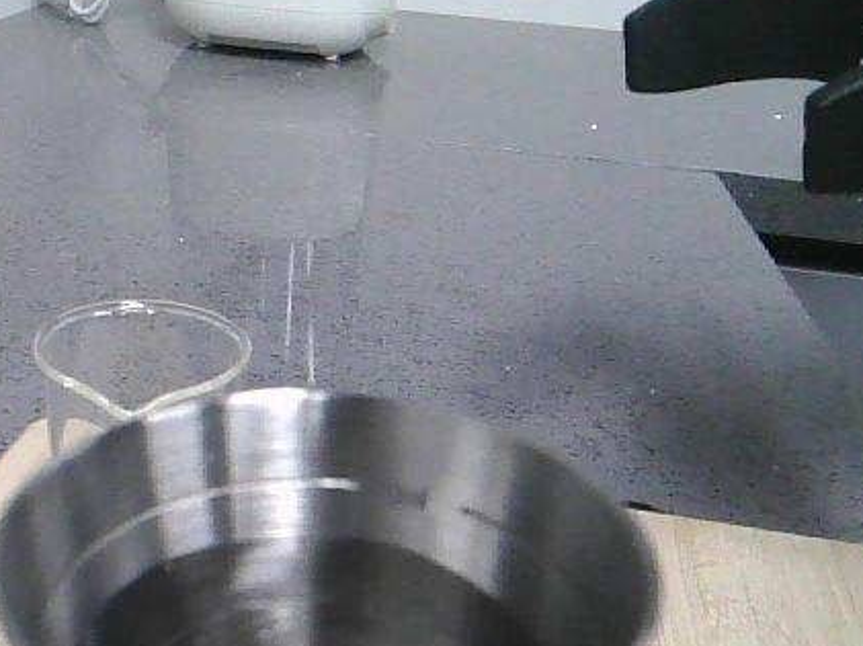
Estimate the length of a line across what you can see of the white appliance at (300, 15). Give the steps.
Actual span ≈ 19.9 cm
Edge pixels: (173, 15), (392, 15)
Span in pixels = 392 - 173 = 219 px
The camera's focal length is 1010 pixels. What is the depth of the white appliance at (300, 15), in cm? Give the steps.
Distance = focal length · actual span / span in pixels = 1010 · 19.9 / 219 = 91.8 cm
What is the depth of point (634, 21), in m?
0.273
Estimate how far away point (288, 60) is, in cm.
92.8
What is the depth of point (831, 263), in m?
0.739
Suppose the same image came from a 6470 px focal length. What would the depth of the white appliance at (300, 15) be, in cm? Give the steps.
Distance = focal length · actual span / span in pixels = 6470 · 19.9 / 219 = 587.9 cm
